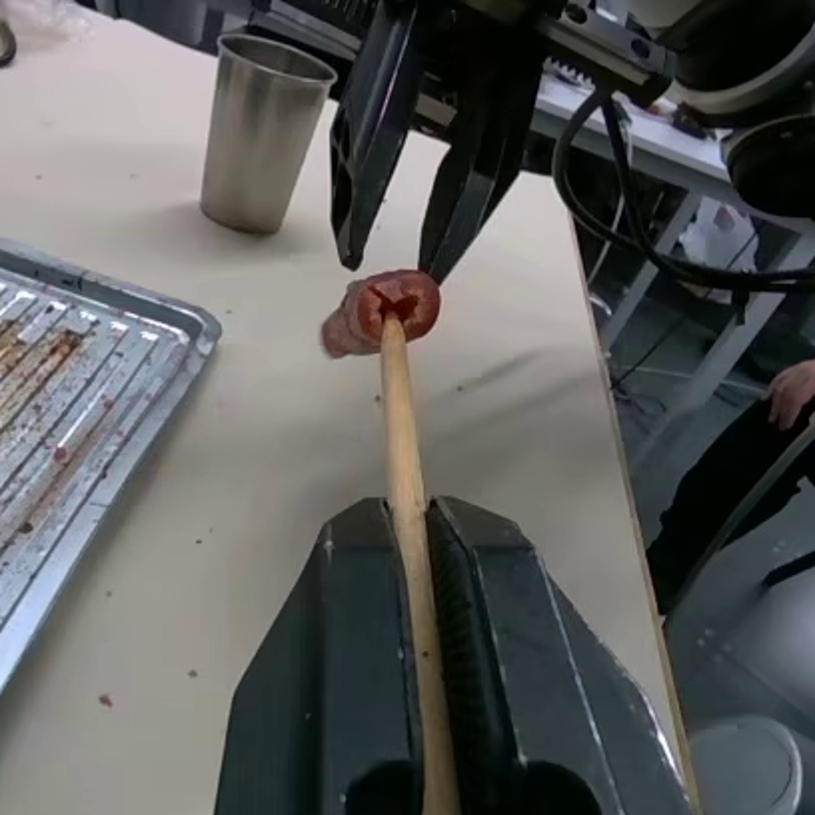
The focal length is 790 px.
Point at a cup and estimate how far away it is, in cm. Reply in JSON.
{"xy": [270, 88], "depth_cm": 38.0}
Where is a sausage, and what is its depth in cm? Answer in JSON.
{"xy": [408, 294], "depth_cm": 14.7}
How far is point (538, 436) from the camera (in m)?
0.351
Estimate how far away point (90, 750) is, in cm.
18.0
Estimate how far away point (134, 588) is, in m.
0.221
